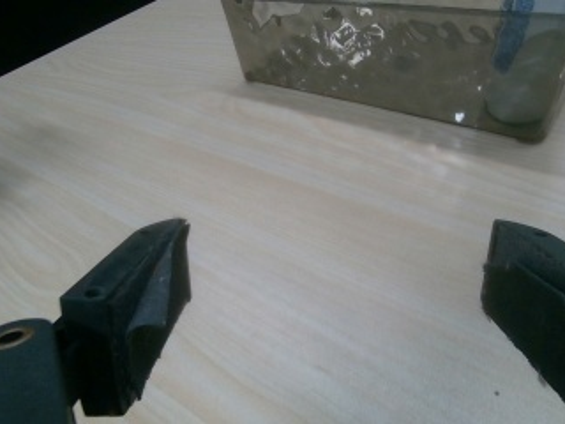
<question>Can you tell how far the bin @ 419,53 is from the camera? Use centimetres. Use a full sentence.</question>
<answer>The bin @ 419,53 lies at roughly 23.5 centimetres from the camera.</answer>
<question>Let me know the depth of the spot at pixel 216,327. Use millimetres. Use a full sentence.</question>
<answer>In this image, the depth of the spot at pixel 216,327 is roughly 188 millimetres.</answer>
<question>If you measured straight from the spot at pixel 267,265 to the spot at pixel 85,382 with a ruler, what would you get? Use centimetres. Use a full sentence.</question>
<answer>The Euclidean distance from the spot at pixel 267,265 to the spot at pixel 85,382 measures 14.3 centimetres.</answer>
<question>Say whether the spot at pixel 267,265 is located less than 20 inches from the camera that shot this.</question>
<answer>Yes</answer>
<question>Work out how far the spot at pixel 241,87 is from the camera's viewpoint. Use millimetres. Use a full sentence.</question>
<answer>The depth of the spot at pixel 241,87 is 357 millimetres.</answer>
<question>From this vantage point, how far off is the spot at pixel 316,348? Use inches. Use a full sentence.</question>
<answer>Measured from the camera, the spot at pixel 316,348 is 6.7 inches away.</answer>
